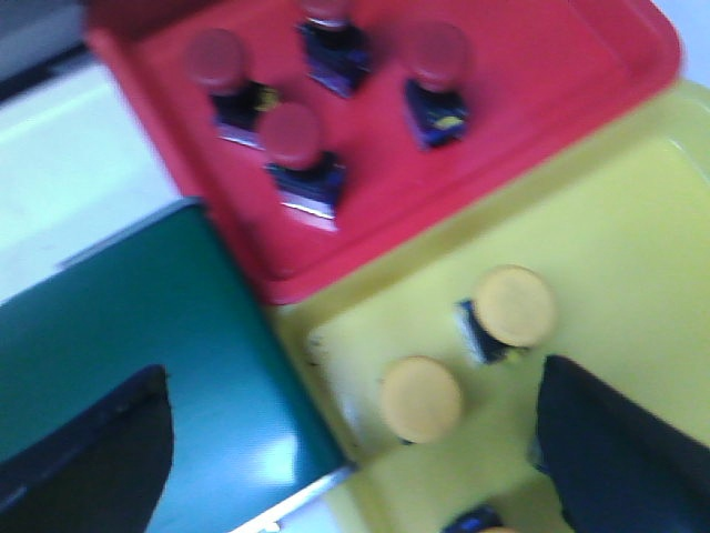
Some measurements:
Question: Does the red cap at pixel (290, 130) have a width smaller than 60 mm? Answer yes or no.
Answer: Yes

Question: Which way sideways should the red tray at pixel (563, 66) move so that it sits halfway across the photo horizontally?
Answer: Left

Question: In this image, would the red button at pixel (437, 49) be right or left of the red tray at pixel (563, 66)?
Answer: Left

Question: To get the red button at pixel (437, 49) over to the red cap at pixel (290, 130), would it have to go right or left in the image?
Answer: Left

